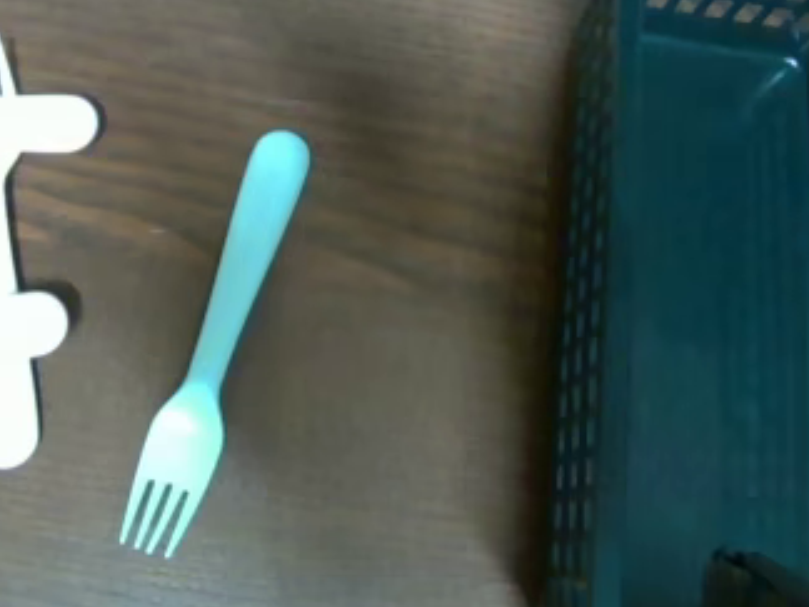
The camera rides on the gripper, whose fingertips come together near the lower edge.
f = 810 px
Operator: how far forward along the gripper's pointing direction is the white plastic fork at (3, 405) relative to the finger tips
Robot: 16.4 centimeters.
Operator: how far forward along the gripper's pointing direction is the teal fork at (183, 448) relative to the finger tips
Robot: 15.9 centimeters.
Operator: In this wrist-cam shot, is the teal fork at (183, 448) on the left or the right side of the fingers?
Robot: Left.
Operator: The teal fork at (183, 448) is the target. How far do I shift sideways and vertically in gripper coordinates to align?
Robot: Left 4.4 centimeters, down 9.4 centimeters.
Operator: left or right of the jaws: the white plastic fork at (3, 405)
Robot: Left.
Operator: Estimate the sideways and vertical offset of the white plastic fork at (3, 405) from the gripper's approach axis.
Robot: Left 10.6 centimeters, down 8.0 centimeters.
